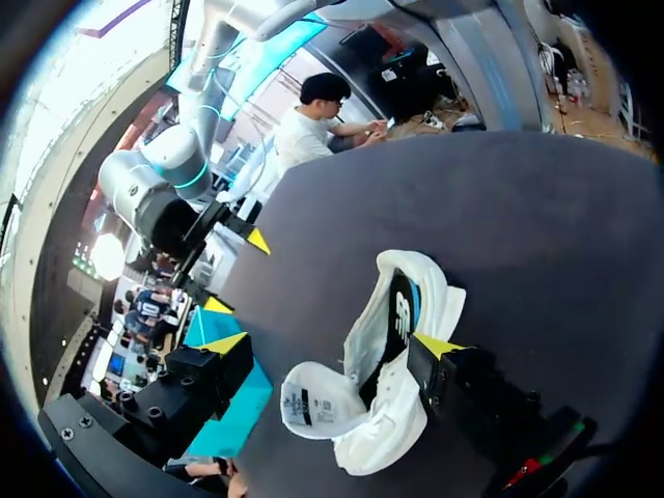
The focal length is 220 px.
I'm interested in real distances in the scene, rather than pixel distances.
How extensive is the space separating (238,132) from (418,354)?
5436 mm

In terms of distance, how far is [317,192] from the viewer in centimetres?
64.3

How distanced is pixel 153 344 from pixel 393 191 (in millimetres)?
2404

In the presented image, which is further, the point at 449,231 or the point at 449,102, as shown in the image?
the point at 449,102

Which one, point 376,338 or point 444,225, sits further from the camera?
point 444,225

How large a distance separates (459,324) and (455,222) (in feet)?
0.494

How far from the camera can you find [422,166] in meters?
0.384

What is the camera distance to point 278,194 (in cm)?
90.2

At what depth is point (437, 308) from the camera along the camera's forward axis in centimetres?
19.4

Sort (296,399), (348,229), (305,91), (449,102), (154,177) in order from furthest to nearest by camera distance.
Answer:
(449,102)
(305,91)
(348,229)
(154,177)
(296,399)

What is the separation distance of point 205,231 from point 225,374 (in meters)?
0.235

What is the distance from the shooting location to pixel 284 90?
2.880m

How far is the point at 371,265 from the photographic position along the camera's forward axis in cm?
37.5

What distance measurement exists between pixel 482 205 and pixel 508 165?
0.095 metres

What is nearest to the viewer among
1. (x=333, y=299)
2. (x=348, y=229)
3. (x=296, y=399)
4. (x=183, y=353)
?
(x=183, y=353)

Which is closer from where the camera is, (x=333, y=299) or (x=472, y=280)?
(x=472, y=280)

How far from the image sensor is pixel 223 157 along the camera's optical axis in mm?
5240

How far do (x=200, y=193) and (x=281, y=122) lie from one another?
92.0cm

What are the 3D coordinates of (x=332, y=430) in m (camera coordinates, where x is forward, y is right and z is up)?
(0.139, 0.002, -0.145)

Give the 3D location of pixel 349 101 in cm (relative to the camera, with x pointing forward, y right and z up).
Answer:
(158.4, 16.4, 133.6)

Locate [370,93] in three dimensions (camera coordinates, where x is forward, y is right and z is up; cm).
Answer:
(150.1, 34.8, 137.4)

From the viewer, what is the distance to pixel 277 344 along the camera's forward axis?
45.8 cm

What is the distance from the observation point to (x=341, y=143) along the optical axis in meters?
1.294
